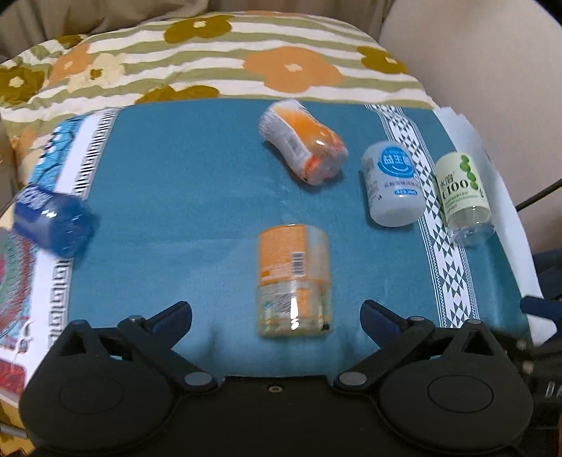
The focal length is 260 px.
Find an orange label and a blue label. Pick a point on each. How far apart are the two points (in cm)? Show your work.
Orange label: pixel (293, 280), depth ≈ 17.8 cm
Blue label: pixel (397, 162), depth ≈ 23.2 cm
Difference in the image plane ≈ 15.1 cm
Depth difference = 23.2 − 17.8 = 5.4 cm
Straight-line distance = √(difference in the image plane² + depth difference²) = √(15.1² + 5.4²) = 16.0 cm
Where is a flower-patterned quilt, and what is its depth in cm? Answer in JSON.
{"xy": [211, 60], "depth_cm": 64.0}
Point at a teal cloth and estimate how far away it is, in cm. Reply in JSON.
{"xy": [197, 197], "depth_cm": 26.0}
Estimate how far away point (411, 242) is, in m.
0.27
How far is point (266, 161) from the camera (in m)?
0.28
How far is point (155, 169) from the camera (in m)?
0.27
